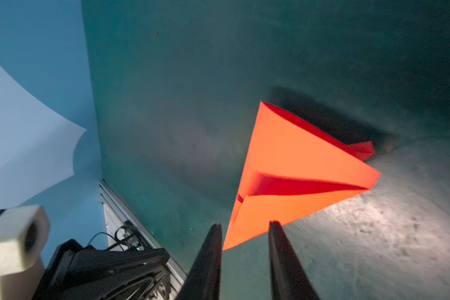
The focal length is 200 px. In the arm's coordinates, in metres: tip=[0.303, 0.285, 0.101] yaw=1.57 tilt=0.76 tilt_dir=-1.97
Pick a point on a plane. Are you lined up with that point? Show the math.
Plane: pixel (293, 164)
Spot straight below the gripper: (303, 176)
Error right in the image ≈ -0.008 m
Error up in the image ≈ 0.007 m
Image right, in the arm's axes = (cos(yaw), sin(yaw)) = (cos(1.57), sin(1.57)) = (0.001, 1.000)
Image up, in the arm's axes = (-sin(yaw), cos(yaw)) = (-1.000, 0.001)
Move = error right * image right + error up * image up = -0.008 * (0.001, 1.000) + 0.007 * (-1.000, 0.001) = (-0.007, -0.008) m
Target = tip + move = (0.303, 0.285) + (-0.007, -0.008) = (0.296, 0.277) m
Distance to move = sqrt((-0.007)^2 + (-0.008)^2) = 0.011 m
Lined up (within 0.02 m)? 0.011 < 0.02, so yes
